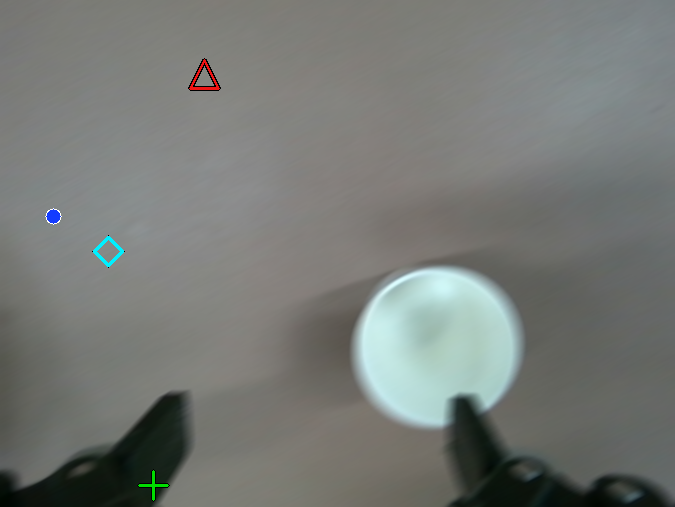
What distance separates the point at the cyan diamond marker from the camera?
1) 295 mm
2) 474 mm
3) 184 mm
1)
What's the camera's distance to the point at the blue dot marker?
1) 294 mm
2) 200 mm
1)
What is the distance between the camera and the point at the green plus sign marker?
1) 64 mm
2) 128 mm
2)
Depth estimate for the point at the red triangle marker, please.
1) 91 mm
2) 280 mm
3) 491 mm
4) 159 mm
2)
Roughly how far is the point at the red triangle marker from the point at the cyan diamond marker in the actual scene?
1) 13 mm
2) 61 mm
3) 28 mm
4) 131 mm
4)
